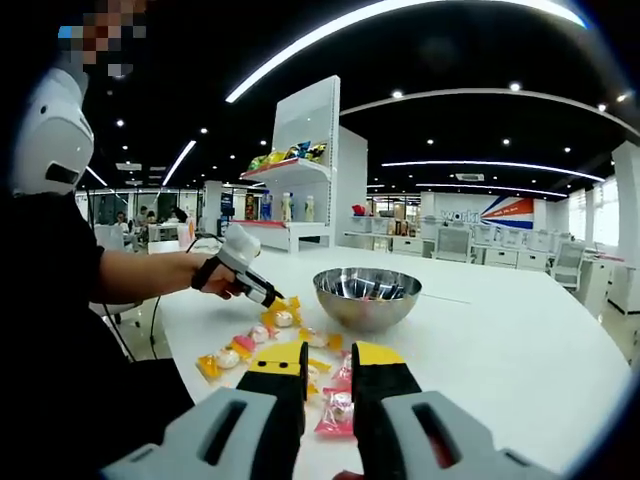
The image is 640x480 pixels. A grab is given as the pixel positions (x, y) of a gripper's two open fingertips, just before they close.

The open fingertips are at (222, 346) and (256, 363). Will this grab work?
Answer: Yes

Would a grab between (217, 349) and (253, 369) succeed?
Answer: Yes

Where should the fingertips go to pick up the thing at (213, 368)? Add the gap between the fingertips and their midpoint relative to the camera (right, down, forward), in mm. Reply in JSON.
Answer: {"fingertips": [[221, 343], [264, 359]], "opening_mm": 81, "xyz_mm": [-130, 164, 263]}

